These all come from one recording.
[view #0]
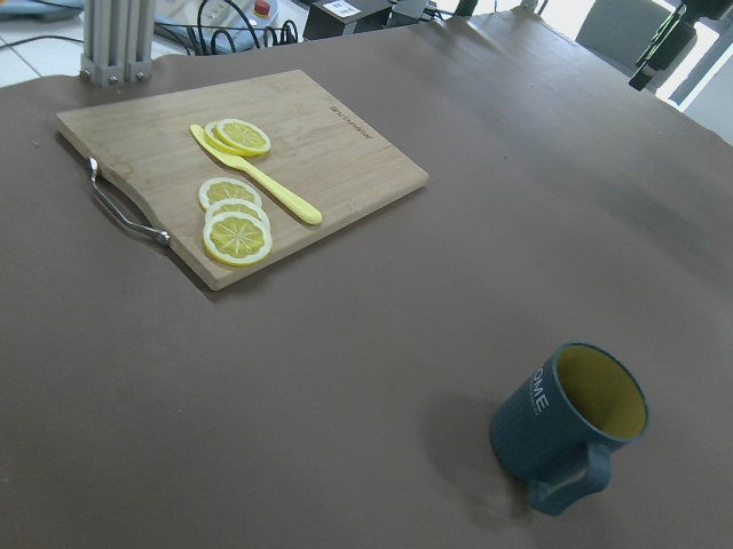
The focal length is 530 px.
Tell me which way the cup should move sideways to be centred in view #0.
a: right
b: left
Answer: b
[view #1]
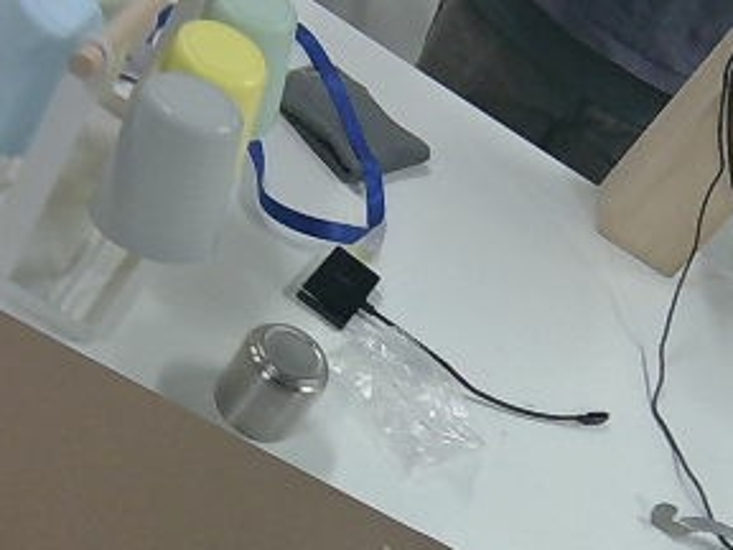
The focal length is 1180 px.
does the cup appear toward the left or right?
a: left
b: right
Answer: a
